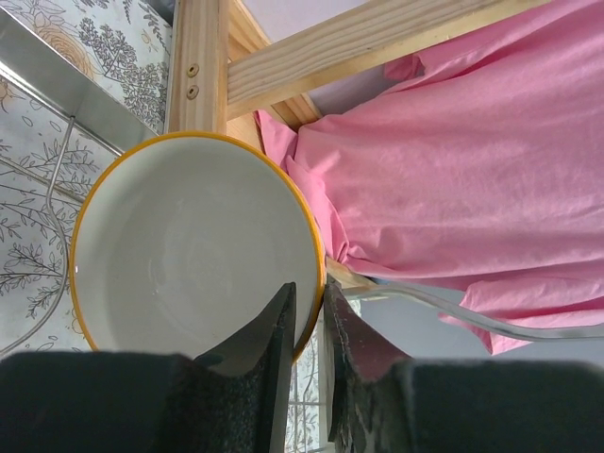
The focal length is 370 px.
From the lens, pixel (x=384, y=43) is about 25.2 centimeters away.
Pixel (x=518, y=201) lies at roughly 42.0 centimeters from the camera.
From the look of it, pixel (x=302, y=40) is 28.1 centimeters from the camera.
The 3D distance between pixel (x=343, y=318) and pixel (x=64, y=394) comes to 6.8 centimeters.
From the camera's viewpoint, the closer of pixel (x=553, y=142) and pixel (x=443, y=310) is pixel (x=443, y=310).
